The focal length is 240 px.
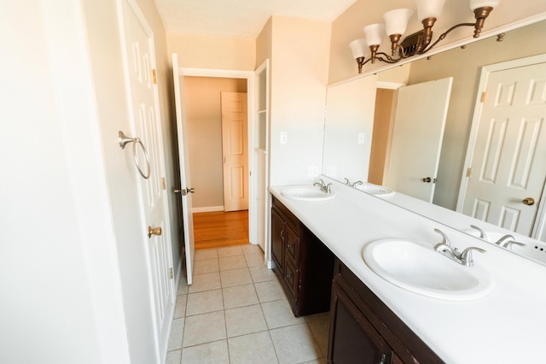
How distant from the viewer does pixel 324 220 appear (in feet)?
5.04

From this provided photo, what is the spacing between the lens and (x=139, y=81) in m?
1.29

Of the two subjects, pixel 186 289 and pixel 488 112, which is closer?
pixel 488 112

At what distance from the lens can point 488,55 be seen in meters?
1.03

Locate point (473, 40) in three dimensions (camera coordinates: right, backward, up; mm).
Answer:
(846, -1034, 597)

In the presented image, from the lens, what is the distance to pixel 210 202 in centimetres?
414

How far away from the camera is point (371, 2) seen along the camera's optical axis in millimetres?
1628

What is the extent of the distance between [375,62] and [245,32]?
1.34 m

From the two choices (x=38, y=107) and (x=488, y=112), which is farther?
(x=488, y=112)

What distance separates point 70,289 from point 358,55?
6.43 feet

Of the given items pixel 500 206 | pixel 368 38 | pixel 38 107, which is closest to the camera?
pixel 38 107

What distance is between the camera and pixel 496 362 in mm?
610

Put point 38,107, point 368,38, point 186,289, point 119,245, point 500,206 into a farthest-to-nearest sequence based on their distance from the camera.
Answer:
point 186,289, point 368,38, point 500,206, point 119,245, point 38,107

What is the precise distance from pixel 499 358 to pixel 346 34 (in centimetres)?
207

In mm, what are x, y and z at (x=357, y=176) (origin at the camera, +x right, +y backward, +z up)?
(683, -1967, 45)

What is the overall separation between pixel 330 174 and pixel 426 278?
4.45 ft

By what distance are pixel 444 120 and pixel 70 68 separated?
156 cm

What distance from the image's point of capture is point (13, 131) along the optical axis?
66 centimetres

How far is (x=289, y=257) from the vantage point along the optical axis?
1953 mm

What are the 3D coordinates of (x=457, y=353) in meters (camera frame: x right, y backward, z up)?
(0.48, -0.64, -0.44)

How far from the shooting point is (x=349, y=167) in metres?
2.10

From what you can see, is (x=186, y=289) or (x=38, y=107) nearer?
(x=38, y=107)

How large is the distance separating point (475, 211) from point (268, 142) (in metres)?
1.59
